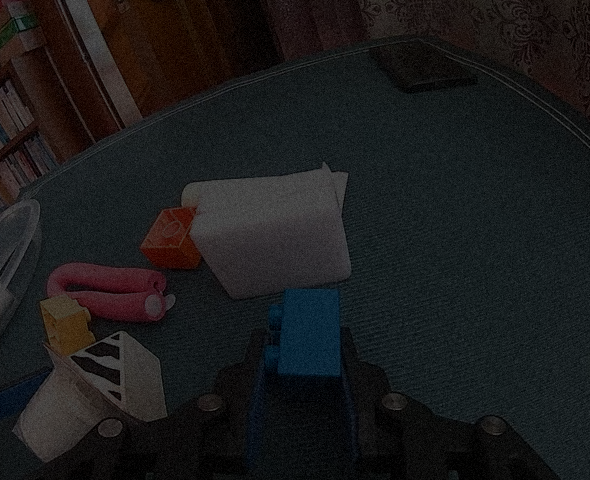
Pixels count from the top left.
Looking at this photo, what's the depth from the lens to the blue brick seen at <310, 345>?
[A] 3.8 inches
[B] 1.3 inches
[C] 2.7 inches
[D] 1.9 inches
A
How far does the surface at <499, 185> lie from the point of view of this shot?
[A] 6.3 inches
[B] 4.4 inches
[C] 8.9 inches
A
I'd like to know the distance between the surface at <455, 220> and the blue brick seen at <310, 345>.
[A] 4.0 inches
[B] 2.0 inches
A
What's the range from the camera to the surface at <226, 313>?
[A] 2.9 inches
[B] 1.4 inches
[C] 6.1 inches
C
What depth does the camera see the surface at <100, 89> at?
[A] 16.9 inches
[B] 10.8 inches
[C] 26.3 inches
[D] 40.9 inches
D
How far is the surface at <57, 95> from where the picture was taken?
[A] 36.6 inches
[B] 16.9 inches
A
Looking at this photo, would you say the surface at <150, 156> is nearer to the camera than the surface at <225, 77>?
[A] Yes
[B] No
A
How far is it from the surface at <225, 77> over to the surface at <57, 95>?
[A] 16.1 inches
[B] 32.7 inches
B
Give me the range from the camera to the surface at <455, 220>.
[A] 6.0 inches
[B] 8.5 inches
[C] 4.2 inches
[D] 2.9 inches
A
